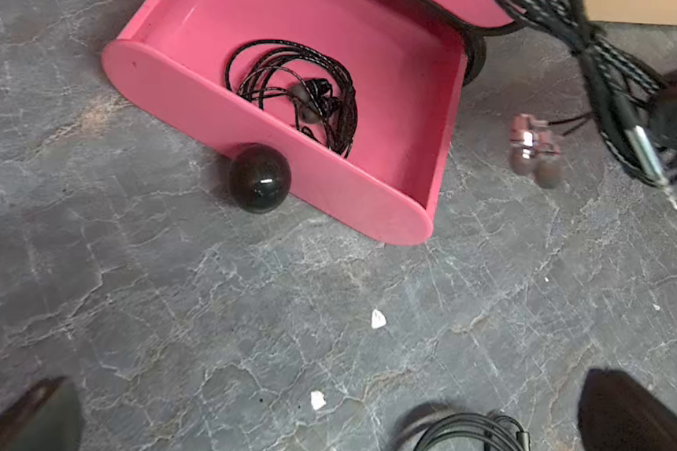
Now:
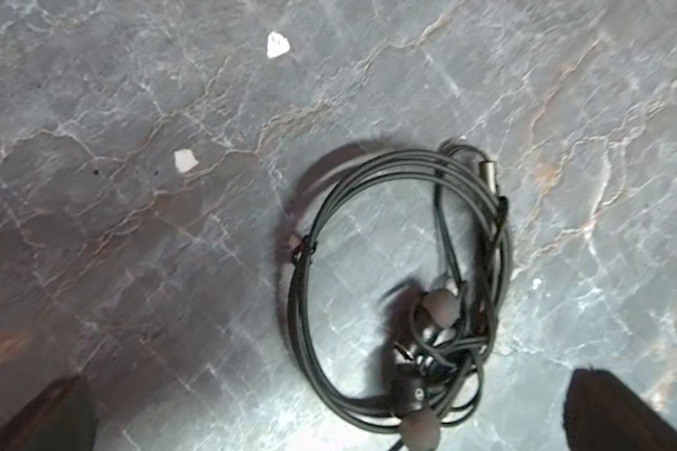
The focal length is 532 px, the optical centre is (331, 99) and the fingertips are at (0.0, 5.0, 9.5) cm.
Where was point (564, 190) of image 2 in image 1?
out of view
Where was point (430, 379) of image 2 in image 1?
out of view
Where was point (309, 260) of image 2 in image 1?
out of view
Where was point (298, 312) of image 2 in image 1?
out of view
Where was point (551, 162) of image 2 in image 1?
[566, 441]
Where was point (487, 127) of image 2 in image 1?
[518, 404]
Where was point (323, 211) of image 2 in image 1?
out of view
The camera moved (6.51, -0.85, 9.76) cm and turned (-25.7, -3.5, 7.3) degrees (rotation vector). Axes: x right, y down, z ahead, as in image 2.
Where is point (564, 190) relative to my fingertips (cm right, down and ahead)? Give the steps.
Same point in image 1: out of view, so can't triangulate
Estimated depth ≈ 21.5 cm
Right of the camera ≈ 9.4 cm
Down from the camera ≈ 3.4 cm
From the fingertips = (right, down, depth) - fingertips = (9.4, 3.4, 21.5) - (0.0, 5.0, 9.5) = (9.4, -1.6, 12.0) cm
Between the fingers? no
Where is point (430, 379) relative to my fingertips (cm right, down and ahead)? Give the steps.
Same point in image 1: out of view, so can't triangulate
Estimated depth ≈ 17.1 cm
Right of the camera ≈ 3.2 cm
Down from the camera ≈ 8.5 cm
From the fingertips = (right, down, depth) - fingertips = (3.2, 8.5, 17.1) - (0.0, 5.0, 9.5) = (3.2, 3.5, 7.6) cm
Between the fingers? no
